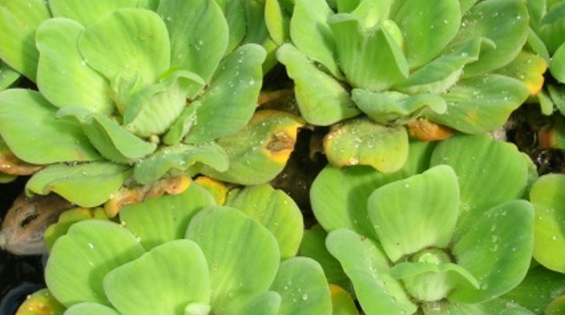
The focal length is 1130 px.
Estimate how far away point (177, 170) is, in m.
0.639
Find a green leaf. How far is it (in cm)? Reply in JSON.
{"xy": [482, 174], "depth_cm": 65.1}
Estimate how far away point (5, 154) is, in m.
0.666
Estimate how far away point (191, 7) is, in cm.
67.4
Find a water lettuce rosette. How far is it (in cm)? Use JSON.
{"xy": [430, 228], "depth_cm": 63.7}
